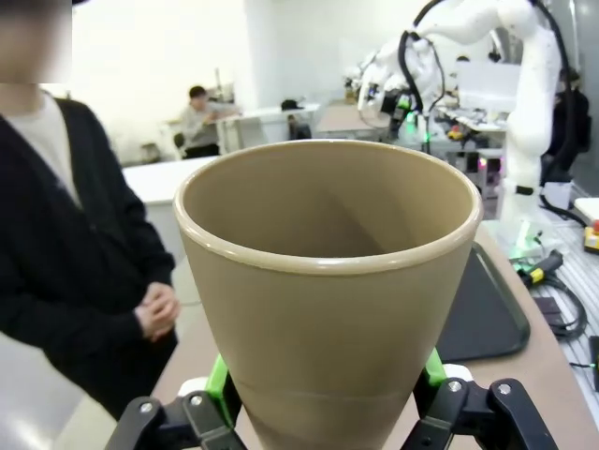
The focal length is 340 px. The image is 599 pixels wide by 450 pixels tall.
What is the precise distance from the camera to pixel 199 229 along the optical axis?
0.221 ft

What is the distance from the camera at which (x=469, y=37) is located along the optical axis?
0.75m

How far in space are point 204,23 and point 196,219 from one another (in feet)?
13.98

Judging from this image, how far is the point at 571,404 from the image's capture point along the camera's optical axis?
29.2 centimetres

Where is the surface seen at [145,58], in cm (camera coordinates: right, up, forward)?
(-195.7, 215.9, 361.9)

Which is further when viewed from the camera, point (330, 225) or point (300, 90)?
point (300, 90)

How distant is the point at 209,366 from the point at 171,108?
163.72 inches

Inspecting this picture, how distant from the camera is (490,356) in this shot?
39.9cm

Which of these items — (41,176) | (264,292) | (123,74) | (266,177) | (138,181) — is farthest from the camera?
(123,74)

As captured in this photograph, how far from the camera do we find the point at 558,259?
0.72 meters

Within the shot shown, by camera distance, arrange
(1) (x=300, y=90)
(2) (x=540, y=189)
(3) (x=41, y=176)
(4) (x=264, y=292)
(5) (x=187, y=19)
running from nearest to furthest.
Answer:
(4) (x=264, y=292)
(3) (x=41, y=176)
(2) (x=540, y=189)
(5) (x=187, y=19)
(1) (x=300, y=90)

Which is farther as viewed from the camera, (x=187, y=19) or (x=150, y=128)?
(x=150, y=128)

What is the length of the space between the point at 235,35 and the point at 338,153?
12.134 feet

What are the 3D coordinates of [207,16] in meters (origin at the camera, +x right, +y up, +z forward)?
(-1.102, 2.513, 3.371)

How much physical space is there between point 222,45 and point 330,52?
1.64 meters

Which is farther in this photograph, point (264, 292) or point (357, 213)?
point (357, 213)

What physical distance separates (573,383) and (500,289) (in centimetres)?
22.9

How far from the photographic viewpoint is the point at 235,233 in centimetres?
11.1

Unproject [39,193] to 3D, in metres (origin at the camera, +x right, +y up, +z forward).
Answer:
(-0.442, 0.062, 0.456)

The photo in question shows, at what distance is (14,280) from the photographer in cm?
40.5

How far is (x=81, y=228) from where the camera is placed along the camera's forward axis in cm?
53.0

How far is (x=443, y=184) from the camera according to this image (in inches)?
3.68

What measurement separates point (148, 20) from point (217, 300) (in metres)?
4.62
